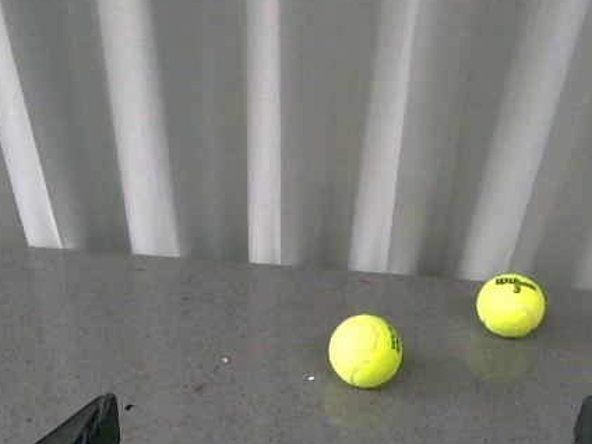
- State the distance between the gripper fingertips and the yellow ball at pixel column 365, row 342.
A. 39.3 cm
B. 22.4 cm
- A
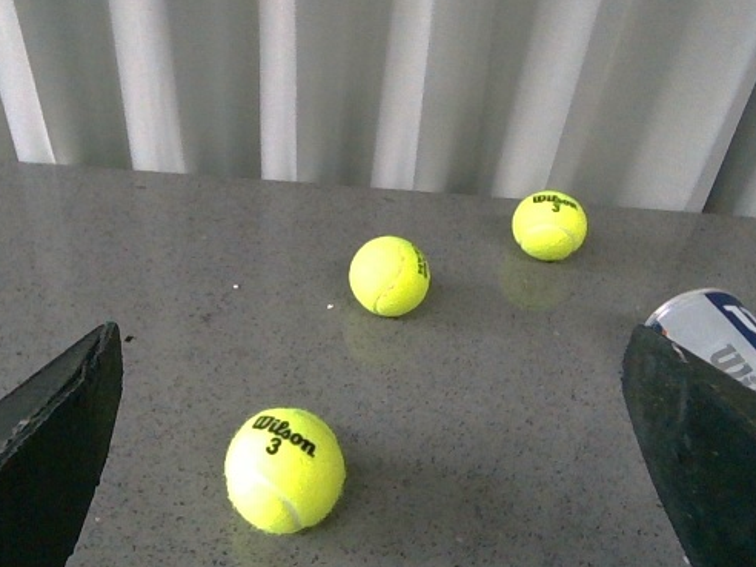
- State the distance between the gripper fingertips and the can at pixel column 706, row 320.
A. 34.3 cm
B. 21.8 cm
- A
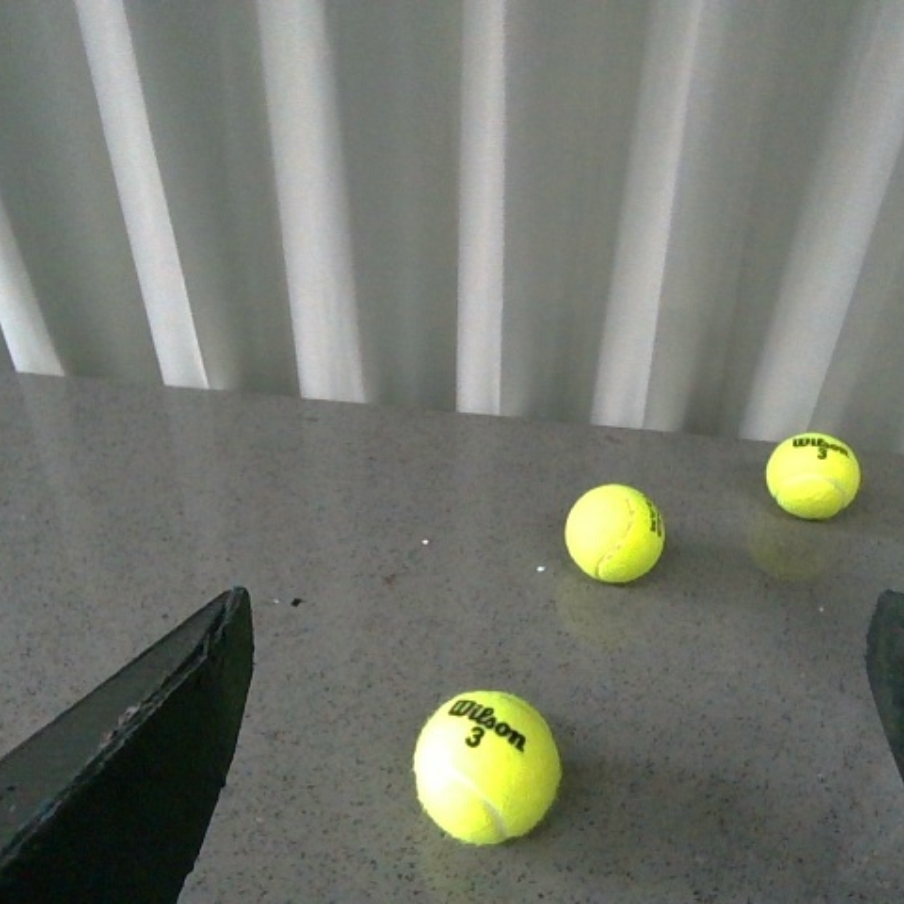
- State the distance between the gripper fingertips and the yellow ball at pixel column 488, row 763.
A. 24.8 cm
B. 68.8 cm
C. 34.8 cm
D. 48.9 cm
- A
